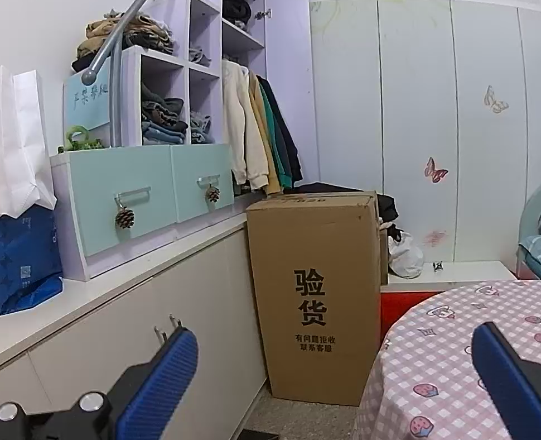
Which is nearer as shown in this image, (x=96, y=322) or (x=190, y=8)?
(x=96, y=322)

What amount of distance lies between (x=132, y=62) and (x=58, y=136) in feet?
1.252

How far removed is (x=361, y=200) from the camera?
112.6 cm

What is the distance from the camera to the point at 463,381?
349 mm

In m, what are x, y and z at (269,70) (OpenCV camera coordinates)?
(-0.031, -0.785, 1.701)

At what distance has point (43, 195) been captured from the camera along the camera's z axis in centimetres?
60.1

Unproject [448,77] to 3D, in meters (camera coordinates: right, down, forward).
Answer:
(0.879, -0.745, 1.478)

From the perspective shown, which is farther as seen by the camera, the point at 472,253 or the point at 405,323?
the point at 472,253

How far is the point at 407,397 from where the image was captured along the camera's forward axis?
346 mm

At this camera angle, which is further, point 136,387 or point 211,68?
point 211,68

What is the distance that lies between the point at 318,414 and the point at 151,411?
1350mm

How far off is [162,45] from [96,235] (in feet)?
2.072

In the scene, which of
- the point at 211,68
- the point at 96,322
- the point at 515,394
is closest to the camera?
the point at 515,394

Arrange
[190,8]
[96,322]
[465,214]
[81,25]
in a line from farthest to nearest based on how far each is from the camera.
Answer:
[465,214] → [190,8] → [81,25] → [96,322]

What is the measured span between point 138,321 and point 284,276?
0.603 meters

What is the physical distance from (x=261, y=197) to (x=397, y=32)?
1119 mm

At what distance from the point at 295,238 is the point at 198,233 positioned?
0.326 metres

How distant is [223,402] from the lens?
1.029m

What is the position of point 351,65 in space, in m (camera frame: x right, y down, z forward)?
(0.394, -0.817, 1.638)

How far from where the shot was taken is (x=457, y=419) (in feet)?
0.942

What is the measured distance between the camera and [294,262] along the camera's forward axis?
3.870ft

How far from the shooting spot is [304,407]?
1.260 m

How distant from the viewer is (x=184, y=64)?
3.484 ft
